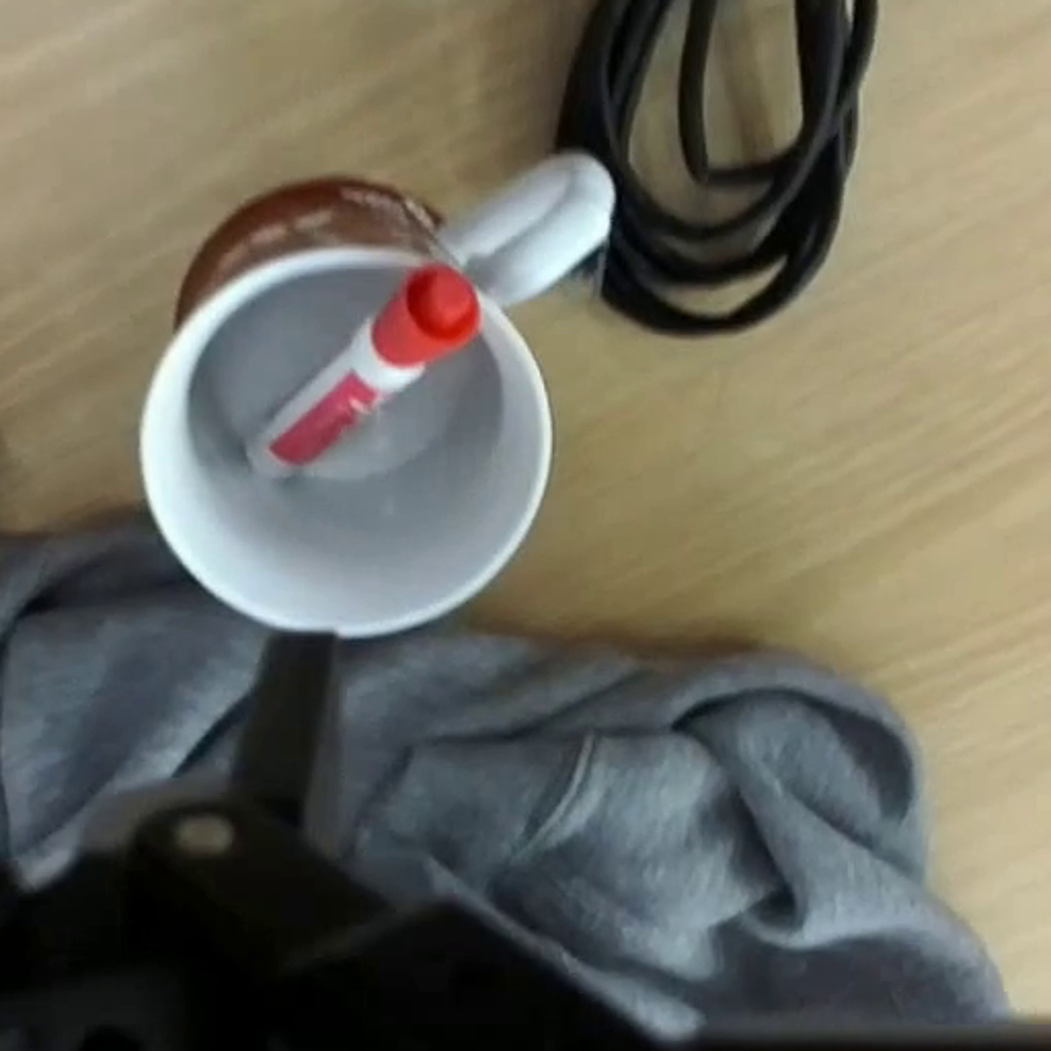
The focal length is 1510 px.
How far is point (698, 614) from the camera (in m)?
0.47
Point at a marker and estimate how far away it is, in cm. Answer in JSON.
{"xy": [421, 327], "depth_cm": 32.3}
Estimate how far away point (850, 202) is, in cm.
42.4
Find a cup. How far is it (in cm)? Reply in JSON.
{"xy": [349, 549], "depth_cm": 38.6}
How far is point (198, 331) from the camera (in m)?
0.33
